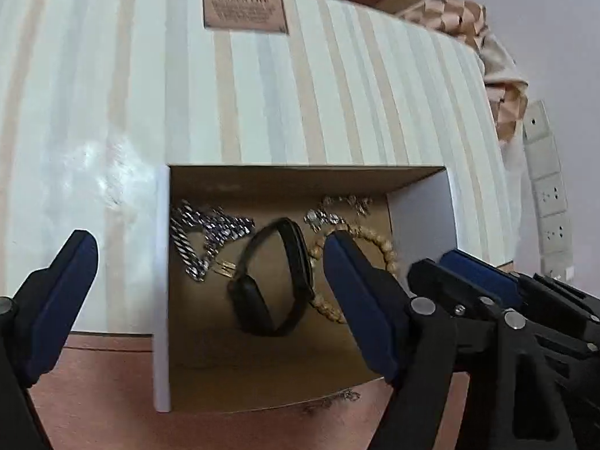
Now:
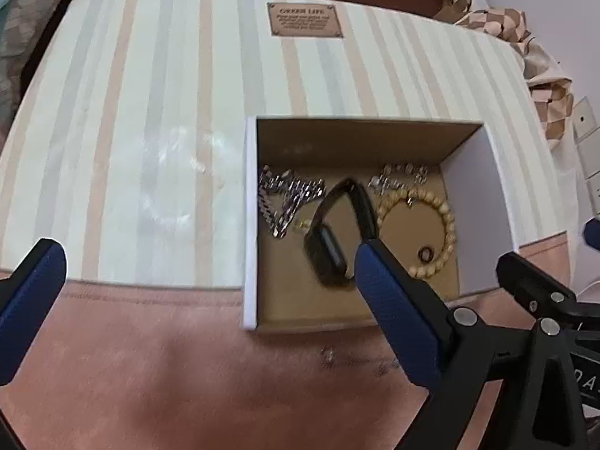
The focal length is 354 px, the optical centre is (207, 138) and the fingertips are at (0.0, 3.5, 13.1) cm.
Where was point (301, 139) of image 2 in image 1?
[227, 179]
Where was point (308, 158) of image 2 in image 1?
[234, 193]
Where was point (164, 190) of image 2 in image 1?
[70, 221]
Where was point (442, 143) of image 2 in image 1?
[393, 179]
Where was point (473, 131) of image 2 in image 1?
[432, 173]
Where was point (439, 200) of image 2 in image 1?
[382, 237]
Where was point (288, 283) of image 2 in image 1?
[207, 331]
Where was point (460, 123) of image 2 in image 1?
[418, 166]
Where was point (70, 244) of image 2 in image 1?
out of view
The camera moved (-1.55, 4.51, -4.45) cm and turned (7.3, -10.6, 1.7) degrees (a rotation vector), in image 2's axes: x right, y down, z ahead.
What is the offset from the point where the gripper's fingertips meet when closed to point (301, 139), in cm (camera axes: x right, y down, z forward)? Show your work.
Same point in image 1: (227, 179)
Lens distortion: small
With the camera's turn undone = (227, 179) rotated by (-7.3, 10.6, -1.7) degrees = (298, 226)
Shift in y = 226 - 139 = 87 px
Pixels from centre = 226 - 138 = 88 px
Depth = (focal length · move down - pixels from centre · move ahead) / shift = (354 · 4.51 - 88 · (-4.45)) / 87 = (1596.54 - (-391.6)) / 87 = 1988.14 / 87 = 22.9 cm
Right of the camera = (x - centre x) · depth / focal length = (301 - 207) · 22.9 / 354 = 6.1 cm
Down from the camera = (y - centre y) · depth / focal length = (139 - 138) · 22.9 / 354 = 0.1 cm
From the fingertips = (right, down, depth) - fingertips = (6.1, 0.1, 22.9) - (0.0, 3.5, 13.1) = (6.1, -3.4, 9.8) cm
Is that point where the fingertips would close? no
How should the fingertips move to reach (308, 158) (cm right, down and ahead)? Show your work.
Same point in image 1: (234, 193)
Lens distortion: small
With the camera's turn undone = (234, 193) rotated by (-7.3, 10.6, -1.7) degrees = (306, 241)
Shift in y = 241 - 158 = 83 px
Pixels from centre = 241 - 138 = 103 px
Depth = (focal length · move down - pixels from centre · move ahead) / shift = (354 · 4.51 - 103 · (-4.45)) / 83 = (1596.54 - (-458.35)) / 83 = 2054.89 / 83 = 24.8 cm
Right of the camera = (x - centre x) · depth / focal length = (308 - 207) · 24.8 / 354 = 7.1 cm
Down from the camera = (y - centre y) · depth / focal length = (158 - 138) · 24.8 / 354 = 1.4 cm
From the fingertips = (right, down, depth) - fingertips = (7.1, 1.4, 24.8) - (0.0, 3.5, 13.1) = (7.1, -2.1, 11.7) cm
Is that point where the fingertips would close? no
